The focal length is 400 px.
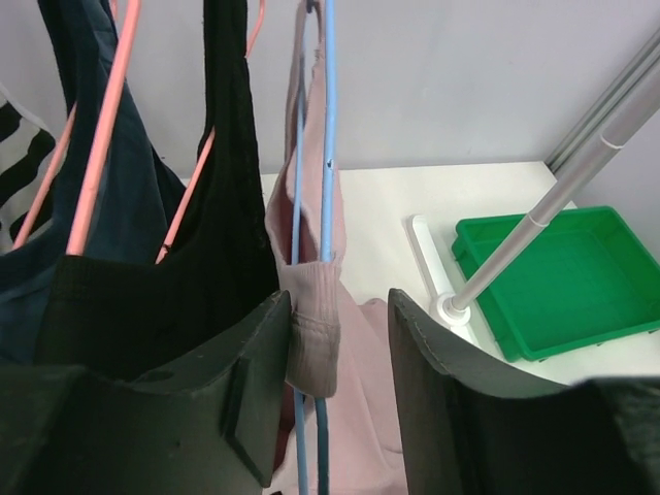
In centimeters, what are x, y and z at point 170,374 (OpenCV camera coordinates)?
(-3.0, 2.3, 7.3)

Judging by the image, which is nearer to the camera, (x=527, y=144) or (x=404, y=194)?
(x=404, y=194)

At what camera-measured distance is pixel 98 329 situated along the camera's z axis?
149 mm

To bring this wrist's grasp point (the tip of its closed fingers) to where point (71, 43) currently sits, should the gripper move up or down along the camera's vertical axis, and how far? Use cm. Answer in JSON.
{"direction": "up", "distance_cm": 14.2}

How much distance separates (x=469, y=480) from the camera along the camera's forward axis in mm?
65

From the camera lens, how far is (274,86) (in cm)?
59.5

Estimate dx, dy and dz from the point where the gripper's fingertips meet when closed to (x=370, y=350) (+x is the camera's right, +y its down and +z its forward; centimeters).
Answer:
(4.3, 10.7, 34.9)

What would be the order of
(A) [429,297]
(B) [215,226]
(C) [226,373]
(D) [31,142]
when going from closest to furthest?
(C) [226,373] < (B) [215,226] < (D) [31,142] < (A) [429,297]

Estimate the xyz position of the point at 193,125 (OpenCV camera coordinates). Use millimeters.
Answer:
(-217, -188, 613)

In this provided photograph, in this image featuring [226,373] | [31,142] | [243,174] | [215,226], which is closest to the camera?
[226,373]

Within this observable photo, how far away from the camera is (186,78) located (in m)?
0.55

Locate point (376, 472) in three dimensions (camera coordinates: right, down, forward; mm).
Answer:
(45, 243, 433)

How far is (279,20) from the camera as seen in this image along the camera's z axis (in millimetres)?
516

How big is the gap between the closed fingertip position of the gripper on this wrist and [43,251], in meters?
0.14

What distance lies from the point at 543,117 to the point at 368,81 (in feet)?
1.37

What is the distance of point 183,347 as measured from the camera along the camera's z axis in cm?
22.2

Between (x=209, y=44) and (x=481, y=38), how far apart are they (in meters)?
0.52

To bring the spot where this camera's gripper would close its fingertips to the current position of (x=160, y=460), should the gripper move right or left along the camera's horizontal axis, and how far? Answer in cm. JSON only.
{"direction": "left", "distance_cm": 2.4}

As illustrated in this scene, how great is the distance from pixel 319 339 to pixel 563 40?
75.8 centimetres

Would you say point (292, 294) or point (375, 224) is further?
point (375, 224)

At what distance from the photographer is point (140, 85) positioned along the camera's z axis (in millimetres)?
538

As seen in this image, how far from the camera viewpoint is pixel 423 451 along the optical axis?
0.09 meters

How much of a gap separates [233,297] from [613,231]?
0.79 metres

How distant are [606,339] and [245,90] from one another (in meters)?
0.64

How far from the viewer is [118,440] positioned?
0.04 meters

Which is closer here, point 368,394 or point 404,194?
point 368,394

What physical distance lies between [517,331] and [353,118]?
427 millimetres
